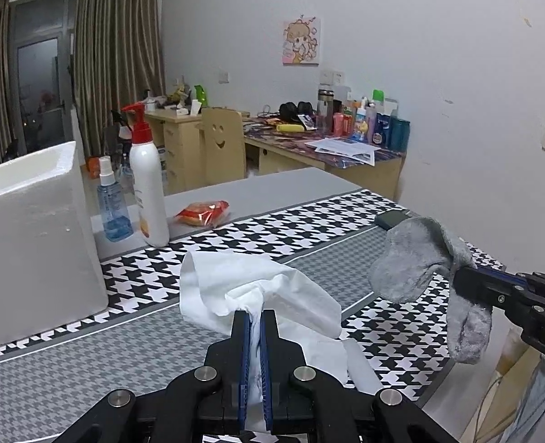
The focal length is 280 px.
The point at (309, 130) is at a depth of 131.6 cm.
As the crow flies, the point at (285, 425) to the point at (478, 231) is 125.8 cm.
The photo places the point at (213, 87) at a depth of 231.7 cm.
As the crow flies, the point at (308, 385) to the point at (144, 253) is 34.4 cm.
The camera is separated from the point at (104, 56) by 260.3 cm.
